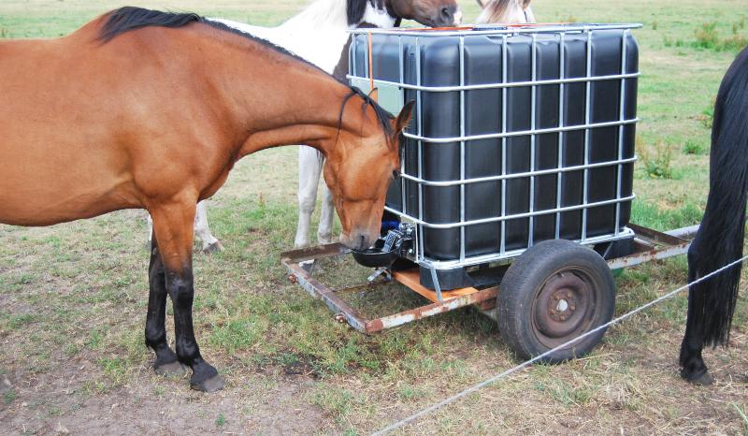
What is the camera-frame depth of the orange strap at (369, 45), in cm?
361.5
